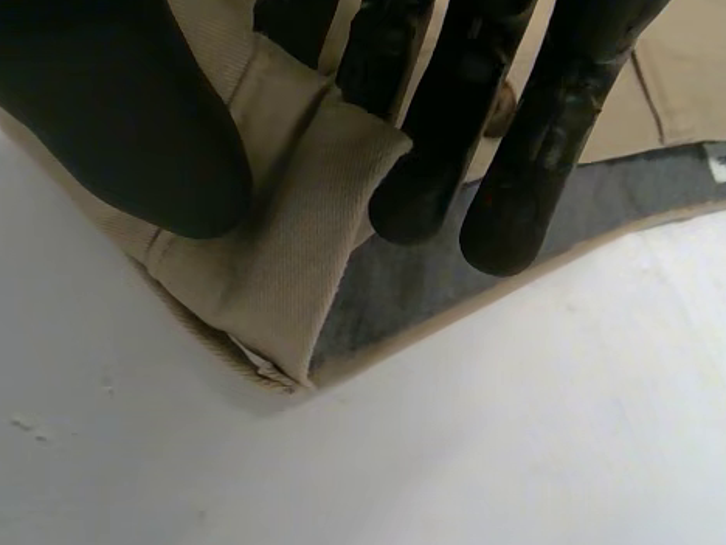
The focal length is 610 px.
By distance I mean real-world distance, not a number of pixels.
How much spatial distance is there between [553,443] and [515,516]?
24 millimetres

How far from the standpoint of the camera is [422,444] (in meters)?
0.16

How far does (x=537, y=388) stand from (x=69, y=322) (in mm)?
129

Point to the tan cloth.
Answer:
(287,246)

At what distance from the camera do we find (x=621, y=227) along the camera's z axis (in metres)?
0.22

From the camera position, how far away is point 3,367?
0.13 meters

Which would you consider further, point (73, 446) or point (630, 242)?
point (630, 242)

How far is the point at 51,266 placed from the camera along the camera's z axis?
0.14 m

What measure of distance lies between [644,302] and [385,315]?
0.332 feet

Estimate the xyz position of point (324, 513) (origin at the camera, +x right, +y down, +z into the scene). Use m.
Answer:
(-0.009, 0.058, 0.147)

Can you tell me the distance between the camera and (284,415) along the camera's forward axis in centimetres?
15.1

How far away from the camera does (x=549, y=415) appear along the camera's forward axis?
182 millimetres

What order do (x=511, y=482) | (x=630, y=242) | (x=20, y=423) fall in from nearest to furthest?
(x=20, y=423)
(x=511, y=482)
(x=630, y=242)

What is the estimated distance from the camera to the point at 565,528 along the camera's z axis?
6.99 inches

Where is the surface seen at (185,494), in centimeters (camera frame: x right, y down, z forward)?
(-4.1, 5.1, 13.9)

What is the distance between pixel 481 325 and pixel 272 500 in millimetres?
76

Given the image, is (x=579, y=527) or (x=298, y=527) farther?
(x=579, y=527)

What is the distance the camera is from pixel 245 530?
0.14m
